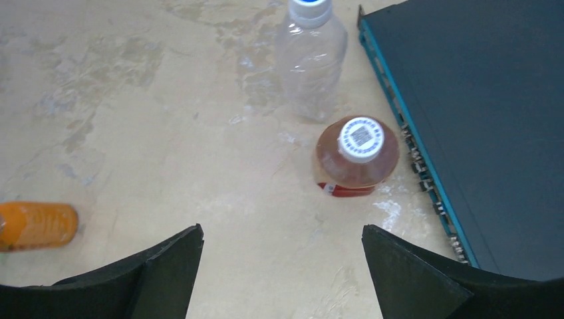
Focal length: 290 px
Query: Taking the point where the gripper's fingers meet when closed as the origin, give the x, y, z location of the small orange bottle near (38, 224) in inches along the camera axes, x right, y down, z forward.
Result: (-12.1, 1.6, 8.2)
